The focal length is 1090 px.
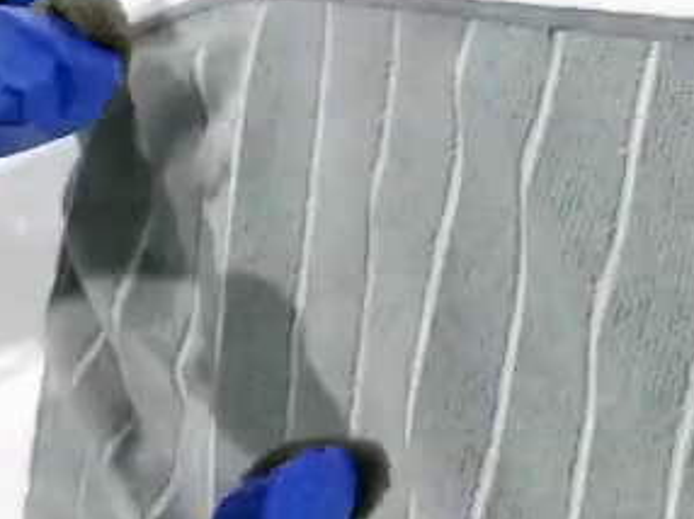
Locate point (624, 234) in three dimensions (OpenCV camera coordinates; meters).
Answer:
(0.063, -0.006, 0.245)

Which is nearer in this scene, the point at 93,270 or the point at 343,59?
the point at 343,59

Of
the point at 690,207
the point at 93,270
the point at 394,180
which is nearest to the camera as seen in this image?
the point at 690,207

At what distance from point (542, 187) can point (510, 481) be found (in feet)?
0.237

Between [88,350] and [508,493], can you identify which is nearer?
[508,493]

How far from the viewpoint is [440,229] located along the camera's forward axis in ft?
0.928

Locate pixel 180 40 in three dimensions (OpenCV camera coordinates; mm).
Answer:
(-52, -68, 356)

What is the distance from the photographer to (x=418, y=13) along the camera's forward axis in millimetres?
286

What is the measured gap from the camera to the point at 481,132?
0.891 feet

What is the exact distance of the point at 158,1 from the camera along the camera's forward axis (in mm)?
365

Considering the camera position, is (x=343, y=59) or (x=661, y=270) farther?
(x=343, y=59)

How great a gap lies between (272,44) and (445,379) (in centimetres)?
11.2

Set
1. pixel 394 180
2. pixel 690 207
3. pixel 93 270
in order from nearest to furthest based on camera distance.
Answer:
pixel 690 207 → pixel 394 180 → pixel 93 270

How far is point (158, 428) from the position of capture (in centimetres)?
37.2

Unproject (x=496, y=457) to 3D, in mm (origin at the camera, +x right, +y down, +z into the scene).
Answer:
(37, 49, 269)

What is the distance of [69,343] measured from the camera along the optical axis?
41.2cm

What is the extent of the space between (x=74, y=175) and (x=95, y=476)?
10.9 cm

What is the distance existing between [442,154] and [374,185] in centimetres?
2.5

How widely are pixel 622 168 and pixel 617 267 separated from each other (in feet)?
0.073

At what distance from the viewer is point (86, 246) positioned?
0.404 meters

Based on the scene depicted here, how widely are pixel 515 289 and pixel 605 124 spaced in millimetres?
45

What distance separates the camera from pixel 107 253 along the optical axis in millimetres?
394

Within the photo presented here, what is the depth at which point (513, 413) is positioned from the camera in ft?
0.872
